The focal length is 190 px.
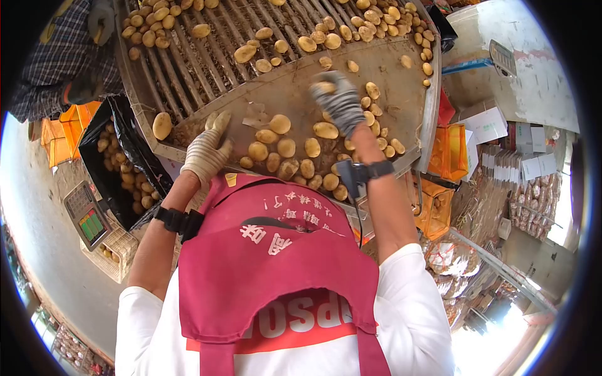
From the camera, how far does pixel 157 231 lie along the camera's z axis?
0.245 metres

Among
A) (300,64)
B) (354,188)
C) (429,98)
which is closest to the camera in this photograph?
(354,188)

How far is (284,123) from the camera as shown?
1.339 feet

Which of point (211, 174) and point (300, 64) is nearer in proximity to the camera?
point (211, 174)

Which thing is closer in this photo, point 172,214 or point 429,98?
point 172,214

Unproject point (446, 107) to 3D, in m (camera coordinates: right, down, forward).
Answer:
(0.823, -0.421, 0.713)

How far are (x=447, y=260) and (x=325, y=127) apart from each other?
140.9 centimetres

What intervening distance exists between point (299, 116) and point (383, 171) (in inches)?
9.65

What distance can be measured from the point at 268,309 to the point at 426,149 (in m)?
0.624

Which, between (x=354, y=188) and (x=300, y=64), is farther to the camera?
(x=300, y=64)

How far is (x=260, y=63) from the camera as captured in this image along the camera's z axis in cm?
35.6

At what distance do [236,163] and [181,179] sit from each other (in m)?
0.150

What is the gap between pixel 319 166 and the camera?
1.594ft

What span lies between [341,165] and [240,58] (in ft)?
1.053

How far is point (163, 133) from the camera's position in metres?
0.329

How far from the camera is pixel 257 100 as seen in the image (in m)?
0.404

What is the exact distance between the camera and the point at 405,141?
52.8 cm

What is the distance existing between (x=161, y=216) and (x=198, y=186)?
87mm

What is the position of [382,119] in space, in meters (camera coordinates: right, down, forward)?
(0.263, -0.196, 0.494)

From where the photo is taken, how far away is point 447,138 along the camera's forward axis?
705mm

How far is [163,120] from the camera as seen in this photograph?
12.17 inches

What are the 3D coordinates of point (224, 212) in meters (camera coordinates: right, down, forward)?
(-0.109, 0.042, 0.295)

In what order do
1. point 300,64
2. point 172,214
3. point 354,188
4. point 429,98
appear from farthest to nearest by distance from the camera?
point 429,98, point 300,64, point 354,188, point 172,214
